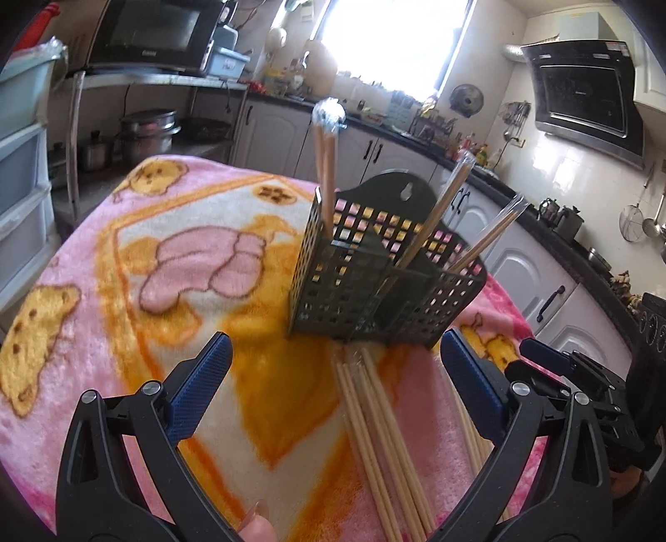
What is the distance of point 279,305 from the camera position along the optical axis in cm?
26.5

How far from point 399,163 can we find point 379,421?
1.532m

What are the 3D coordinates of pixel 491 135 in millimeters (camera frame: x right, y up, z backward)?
(1347, 1100, -1657)

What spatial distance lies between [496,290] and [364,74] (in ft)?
6.456

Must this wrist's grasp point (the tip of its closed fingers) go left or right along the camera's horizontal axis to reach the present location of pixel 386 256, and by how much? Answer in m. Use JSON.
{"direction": "right", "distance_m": 0.042}

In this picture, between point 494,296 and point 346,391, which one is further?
point 494,296

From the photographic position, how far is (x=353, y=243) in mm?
267

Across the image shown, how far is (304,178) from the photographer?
60.93 inches

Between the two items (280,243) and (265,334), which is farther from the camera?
(280,243)

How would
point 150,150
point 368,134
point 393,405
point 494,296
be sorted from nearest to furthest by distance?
point 393,405
point 494,296
point 150,150
point 368,134

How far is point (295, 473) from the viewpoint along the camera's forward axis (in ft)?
0.445

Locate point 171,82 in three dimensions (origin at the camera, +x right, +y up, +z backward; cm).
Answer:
(-53.0, 60.4, -55.7)

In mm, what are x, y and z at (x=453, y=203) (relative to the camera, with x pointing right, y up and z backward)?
(627, 324, -1204)

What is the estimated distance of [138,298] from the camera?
0.199m

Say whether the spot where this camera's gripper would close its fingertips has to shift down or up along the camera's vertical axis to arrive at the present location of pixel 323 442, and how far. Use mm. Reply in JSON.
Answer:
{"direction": "down", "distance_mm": 100}

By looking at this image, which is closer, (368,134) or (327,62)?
(368,134)

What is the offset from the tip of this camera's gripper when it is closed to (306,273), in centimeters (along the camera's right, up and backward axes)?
(-1.9, 2.9, -6.9)

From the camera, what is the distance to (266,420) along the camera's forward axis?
0.538 ft

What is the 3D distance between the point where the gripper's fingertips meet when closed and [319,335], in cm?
12.3

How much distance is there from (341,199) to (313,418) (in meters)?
0.196

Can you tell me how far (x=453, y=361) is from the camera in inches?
3.77

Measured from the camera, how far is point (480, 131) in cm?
169.6

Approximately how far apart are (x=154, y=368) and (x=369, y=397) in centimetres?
18.4

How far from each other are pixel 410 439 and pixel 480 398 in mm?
155

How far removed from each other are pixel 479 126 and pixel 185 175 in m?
2.213

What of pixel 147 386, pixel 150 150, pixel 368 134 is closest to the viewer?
pixel 147 386

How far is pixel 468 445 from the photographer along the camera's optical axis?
0.181 m
